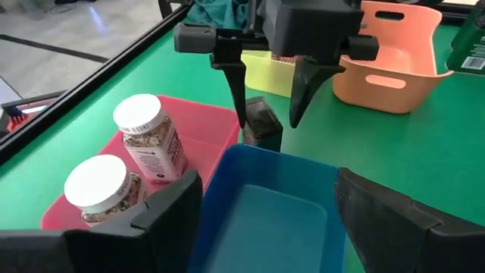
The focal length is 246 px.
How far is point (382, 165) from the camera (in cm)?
30.7
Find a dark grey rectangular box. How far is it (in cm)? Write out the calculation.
Position in the image: (262, 124)
Edge pixels: (246, 121), (281, 125)
Size in pixels = √((281 - 246)² + (125 - 121)²) = 35 px
Actual size ≈ 3.6 cm
Depth = focal length × actual size / size in pixels = 246 × 3.6 / 35 = 25.3 cm
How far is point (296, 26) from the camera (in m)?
0.148
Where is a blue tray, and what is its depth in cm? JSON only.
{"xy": [264, 220], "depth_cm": 26.9}
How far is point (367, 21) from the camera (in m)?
0.443
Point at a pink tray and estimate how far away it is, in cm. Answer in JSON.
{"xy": [205, 133], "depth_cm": 32.6}
